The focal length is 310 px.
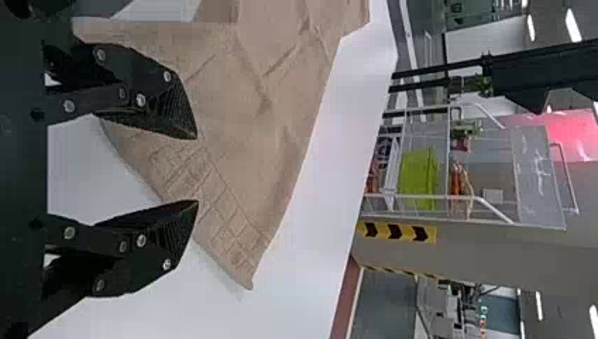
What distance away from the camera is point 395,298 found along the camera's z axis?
178.17 inches

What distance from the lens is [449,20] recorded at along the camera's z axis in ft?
24.702

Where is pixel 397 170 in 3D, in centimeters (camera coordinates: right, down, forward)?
(71.0, 1.5, 232.9)

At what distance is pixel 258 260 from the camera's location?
408 millimetres

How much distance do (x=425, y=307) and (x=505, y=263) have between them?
4.845 metres

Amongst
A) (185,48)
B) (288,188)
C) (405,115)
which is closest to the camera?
(185,48)

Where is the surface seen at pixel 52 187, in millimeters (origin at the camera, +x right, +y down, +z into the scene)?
(-180, 14, 217)

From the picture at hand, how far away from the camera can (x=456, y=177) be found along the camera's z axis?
1.682m

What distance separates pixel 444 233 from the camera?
2.210 m

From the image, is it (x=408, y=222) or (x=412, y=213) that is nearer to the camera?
(x=412, y=213)

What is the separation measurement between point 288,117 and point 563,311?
8.659 metres

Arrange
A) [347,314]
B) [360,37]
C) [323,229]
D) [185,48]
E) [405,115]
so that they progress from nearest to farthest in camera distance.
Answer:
[185,48], [323,229], [360,37], [405,115], [347,314]

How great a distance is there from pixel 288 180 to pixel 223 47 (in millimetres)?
197

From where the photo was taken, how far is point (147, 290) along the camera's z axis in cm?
28.0

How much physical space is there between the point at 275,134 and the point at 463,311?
1126.1 centimetres

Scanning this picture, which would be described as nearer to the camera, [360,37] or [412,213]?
[360,37]

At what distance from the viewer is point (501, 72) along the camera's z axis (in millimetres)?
2021

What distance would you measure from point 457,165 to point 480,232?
69.0cm

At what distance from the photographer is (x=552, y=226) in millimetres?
1572

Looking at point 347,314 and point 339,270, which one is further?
point 347,314

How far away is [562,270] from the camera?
2054 mm

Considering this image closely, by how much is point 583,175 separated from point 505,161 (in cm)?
45.9

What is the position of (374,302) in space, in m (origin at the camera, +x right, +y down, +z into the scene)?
(0.848, 1.612, 3.652)
